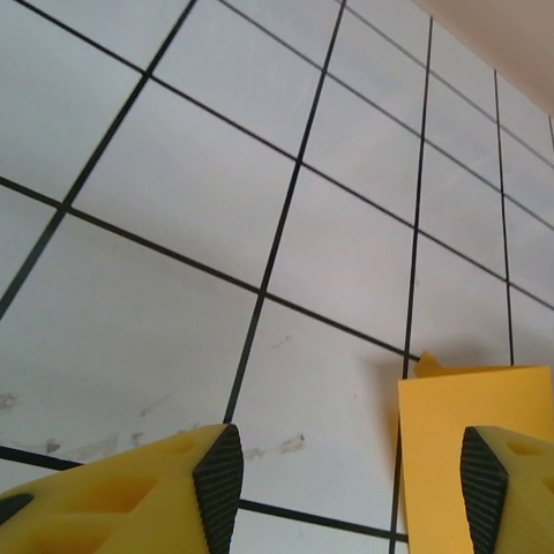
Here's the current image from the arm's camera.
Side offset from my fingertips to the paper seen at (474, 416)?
About 0.069 meters right.
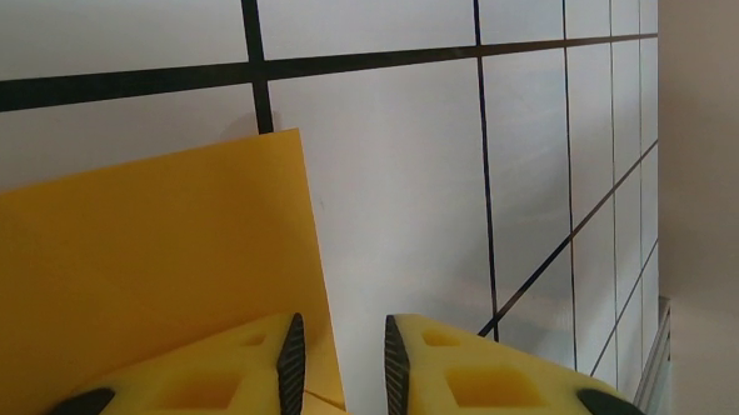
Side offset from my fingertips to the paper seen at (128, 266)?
About 0.032 meters left.
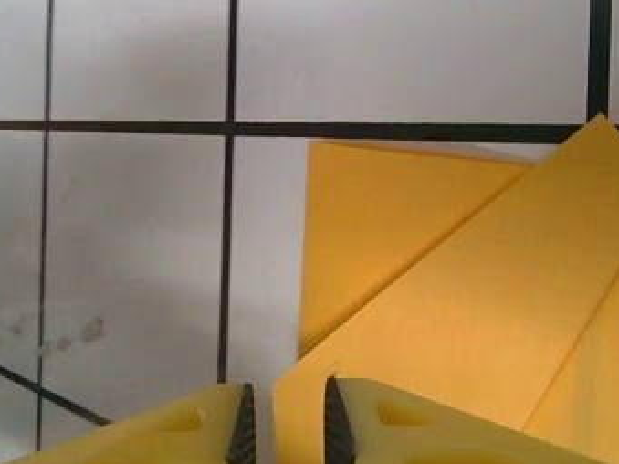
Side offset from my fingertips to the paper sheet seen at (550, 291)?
About 0.051 meters right.
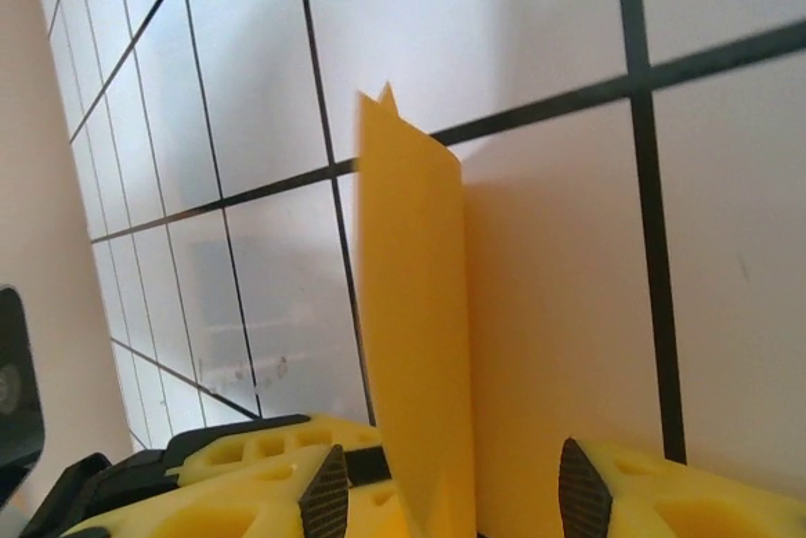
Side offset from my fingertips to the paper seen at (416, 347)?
About 0.007 meters left.
